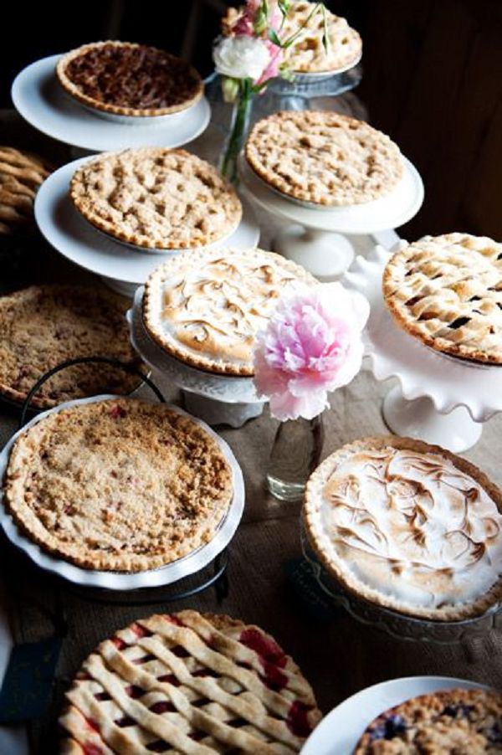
Quick check: how far is the meringue-topped pie near x=217, y=304 from the crumb-topped pie near x=118, y=484 in cm? Leave out the unit.
=> 28
The crumb-topped pie near x=118, y=484 is how far from the camera in cm? Leave out the unit.
=> 160
Need to know if the pink peony flower near x=309, y=348 is further from the camera than the meringue-topped pie near x=217, y=304. Return a boolean.
=> False
Calculate the distance from the pink peony flower near x=309, y=348 to the surface at x=189, y=240. I need it in cm. Leave out the unit.
=> 43
Estimate how far from the lens the clear glass vase near x=237, y=133 is. I need it in cm. Leave out the unit.
=> 206
Measure how far the clear glass vase near x=237, y=133 and the white cake stand near x=104, y=246 are from each other. I need it in cm. Leave out the unit.
=> 29
What's farther from the viewpoint: the surface at x=370, y=454 or the white cake stand near x=104, y=246?
=> white cake stand near x=104, y=246
What's the depth of the surface at x=189, y=240 in this frame in cm? Leave out the unit.
=> 186
